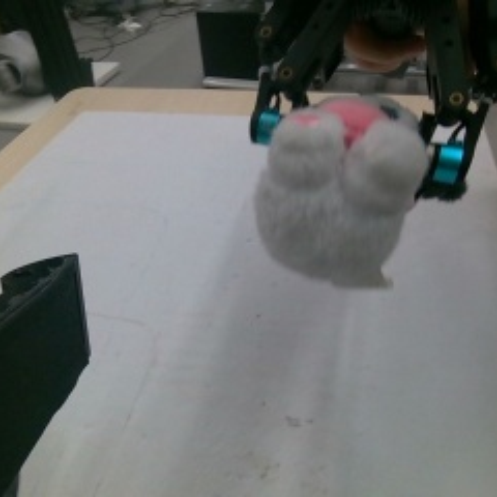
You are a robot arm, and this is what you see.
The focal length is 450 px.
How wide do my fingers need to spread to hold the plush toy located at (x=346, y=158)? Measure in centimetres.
4
